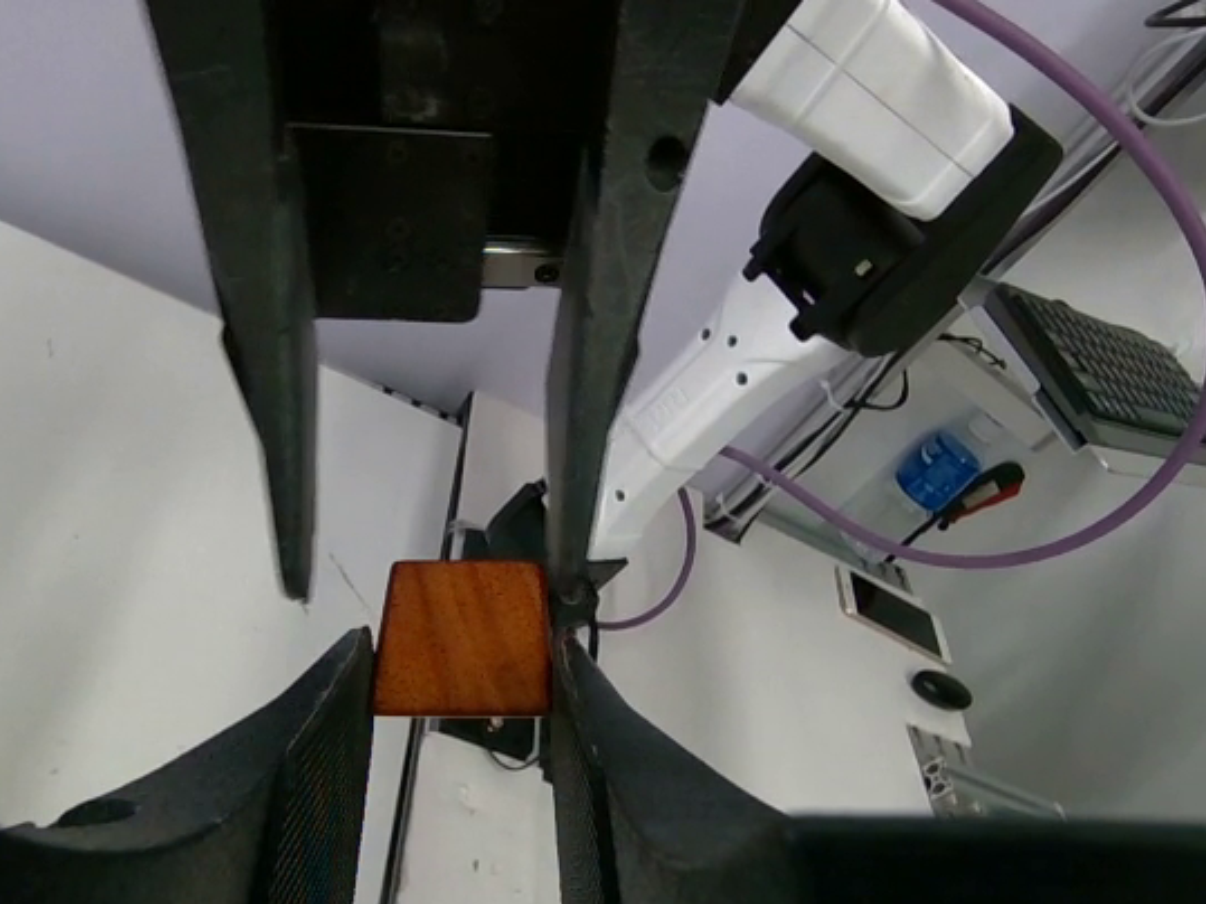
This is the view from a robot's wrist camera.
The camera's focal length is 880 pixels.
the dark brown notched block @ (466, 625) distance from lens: 15.0 centimetres
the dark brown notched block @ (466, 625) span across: 2.8 centimetres
